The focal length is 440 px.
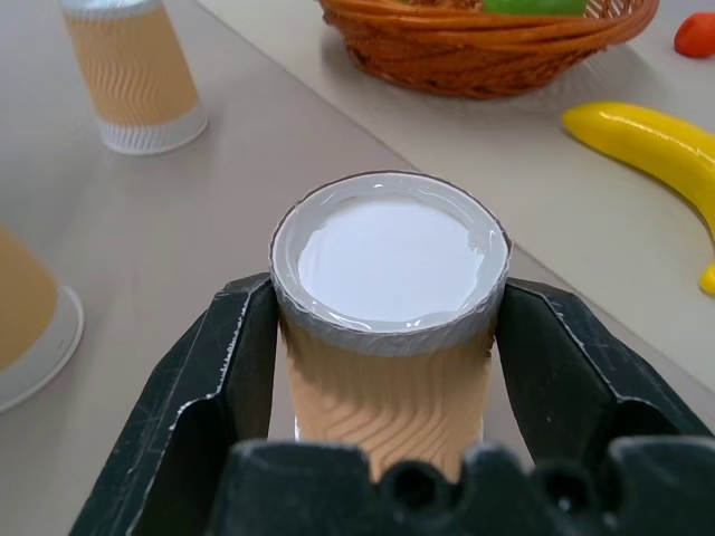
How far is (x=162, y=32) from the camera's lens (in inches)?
10.13

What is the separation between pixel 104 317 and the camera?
0.205m

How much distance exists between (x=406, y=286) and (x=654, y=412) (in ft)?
0.151

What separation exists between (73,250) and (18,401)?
8.3 centimetres

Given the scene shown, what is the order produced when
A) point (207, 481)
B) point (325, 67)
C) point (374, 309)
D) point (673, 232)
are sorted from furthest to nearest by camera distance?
point (325, 67)
point (673, 232)
point (374, 309)
point (207, 481)

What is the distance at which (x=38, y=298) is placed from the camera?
0.594 feet

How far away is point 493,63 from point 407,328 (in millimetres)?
278

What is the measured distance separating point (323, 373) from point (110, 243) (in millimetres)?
190

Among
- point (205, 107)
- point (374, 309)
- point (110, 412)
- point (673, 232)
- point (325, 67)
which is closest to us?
point (374, 309)

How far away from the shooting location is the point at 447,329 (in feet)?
0.270

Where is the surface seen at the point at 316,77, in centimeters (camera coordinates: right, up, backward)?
(-3.0, 15.6, -36.7)

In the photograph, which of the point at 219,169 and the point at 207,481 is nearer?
the point at 207,481

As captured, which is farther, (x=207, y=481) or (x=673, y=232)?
(x=673, y=232)

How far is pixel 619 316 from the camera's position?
0.214 meters

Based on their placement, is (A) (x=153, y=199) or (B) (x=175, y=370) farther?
(A) (x=153, y=199)

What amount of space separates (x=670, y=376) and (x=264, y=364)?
0.192 meters

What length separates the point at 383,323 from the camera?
0.272 feet

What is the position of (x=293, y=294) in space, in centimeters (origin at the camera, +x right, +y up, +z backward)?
(-1.2, -0.6, -9.0)

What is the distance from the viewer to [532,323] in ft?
0.274

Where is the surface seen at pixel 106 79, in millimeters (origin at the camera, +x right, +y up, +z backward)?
(-145, 109, -258)

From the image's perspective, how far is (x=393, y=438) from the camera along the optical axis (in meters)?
0.098

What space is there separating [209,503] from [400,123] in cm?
29.9

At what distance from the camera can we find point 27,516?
148 millimetres
